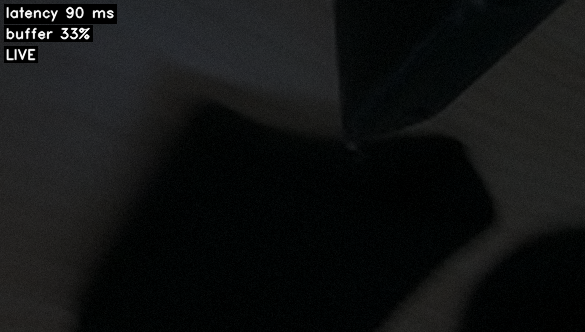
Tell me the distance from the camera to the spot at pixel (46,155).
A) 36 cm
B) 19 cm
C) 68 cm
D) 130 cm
B
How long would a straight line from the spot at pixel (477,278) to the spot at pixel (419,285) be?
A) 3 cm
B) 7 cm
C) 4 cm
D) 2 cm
C
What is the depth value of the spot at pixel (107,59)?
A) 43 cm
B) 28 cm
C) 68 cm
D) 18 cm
D
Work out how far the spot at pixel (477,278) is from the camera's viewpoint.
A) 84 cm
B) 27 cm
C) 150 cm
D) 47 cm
B
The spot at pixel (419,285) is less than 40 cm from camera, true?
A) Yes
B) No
A
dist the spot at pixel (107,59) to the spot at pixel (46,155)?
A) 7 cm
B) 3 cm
B
